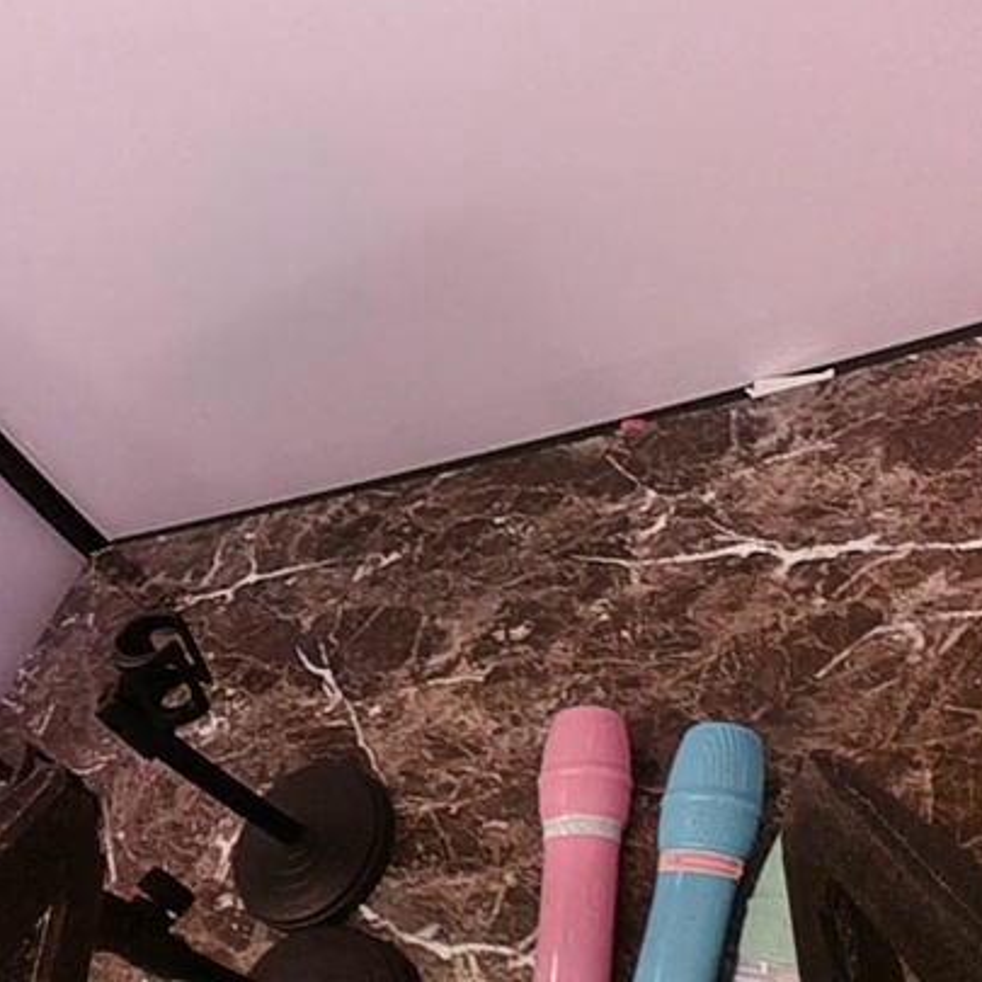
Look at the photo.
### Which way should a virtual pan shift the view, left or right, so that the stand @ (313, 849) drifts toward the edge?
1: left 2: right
2

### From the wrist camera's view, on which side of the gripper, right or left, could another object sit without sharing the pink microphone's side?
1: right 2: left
2

